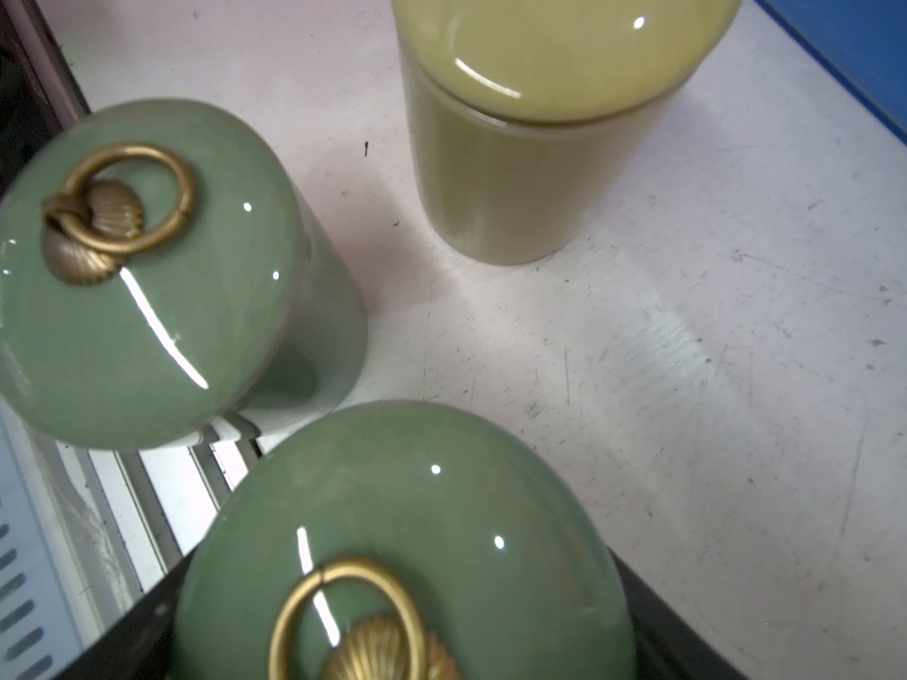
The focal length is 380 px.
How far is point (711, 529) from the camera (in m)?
0.139
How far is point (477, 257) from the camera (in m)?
0.162
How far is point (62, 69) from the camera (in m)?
0.214
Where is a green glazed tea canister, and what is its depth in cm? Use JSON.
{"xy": [168, 303], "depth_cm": 7.6}
